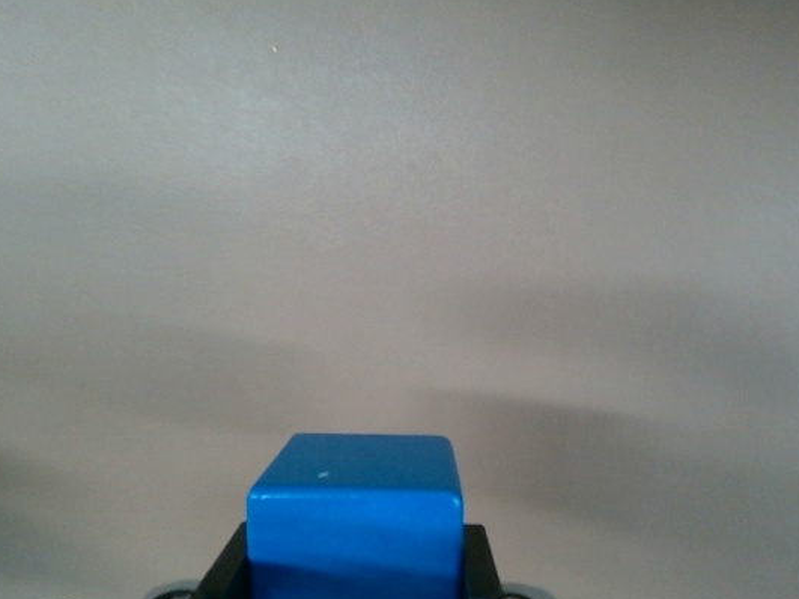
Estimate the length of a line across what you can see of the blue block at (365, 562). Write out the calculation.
Physical span ~ 4.8 cm
Edge pixels: (251, 561), (461, 564)
Span in the image = sqrt((461 - 251)**2 + (564 - 561)**2) = 210 px
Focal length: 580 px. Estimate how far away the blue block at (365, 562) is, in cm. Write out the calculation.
Depth = focal length * physical span / span in the image = 580 * 4.8 / 210 = 13.3 cm
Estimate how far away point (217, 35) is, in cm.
28.5
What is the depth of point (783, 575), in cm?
30.6
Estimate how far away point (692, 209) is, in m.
0.272
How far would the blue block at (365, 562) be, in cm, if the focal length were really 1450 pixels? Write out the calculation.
Depth = focal length * physical span / span in the image = 1450 * 4.8 / 210 = 33.1 cm
